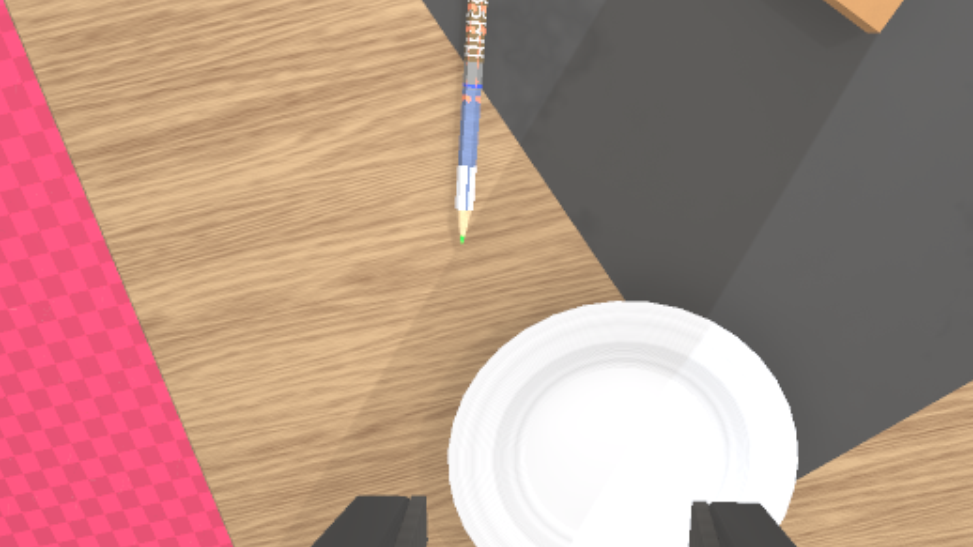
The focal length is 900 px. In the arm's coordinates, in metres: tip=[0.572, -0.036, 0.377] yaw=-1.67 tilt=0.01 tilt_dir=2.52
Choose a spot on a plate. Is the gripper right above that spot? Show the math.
Plate: pixel (615, 452)
Going straight down, the gripper lands at: (568, 173)
Offset right in the picture ≈ 0.027 m
Offset up in the picture ≈ -0.135 m
Picture right, in the arm's axes = (cos(yaw), sin(yaw)) = (cos(-1.67), sin(-1.67)) = (-0.099, -0.995)
Picture up, in the arm's axes = (-sin(yaw), cos(yaw)) = (0.995, -0.099)
Move = offset right * picture right + offset up * picture up = 0.027 * (-0.099, -0.995) + (-0.135) * (0.995, -0.099) = (-0.137, -0.013) m
Target = tip + move = (0.572, -0.036) + (-0.137, -0.013) = (0.435, -0.049) m
Distance to move = sqrt((-0.137)^2 + (-0.013)^2) = 0.138 m
Lined up (within 0.02 m)? 0.138 >= 0.02, so no
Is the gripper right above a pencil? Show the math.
Pencil: pixel (472, 70)
Going straight down, the gripper lands at: (568, 173)
Offset right in the picture ≈ -0.041 m
Offset up in the picture ≈ 0.042 m
Picture right, in the arm's axes = (cos(yaw), sin(yaw)) = (cos(-1.67), sin(-1.67)) = (-0.099, -0.995)
Picture up, in the arm's axes = (-sin(yaw), cos(yaw)) = (0.995, -0.099)
Move = offset right * picture right + offset up * picture up = -0.041 * (-0.099, -0.995) + 0.042 * (0.995, -0.099) = (0.046, 0.037) m
Target = tip + move = (0.572, -0.036) + (0.046, 0.037) = (0.618, 0.001) m
Distance to move = sqrt(0.046^2 + 0.037^2) = 0.059 m
Lined up (within 0.02 m)? 0.059 >= 0.02, so no
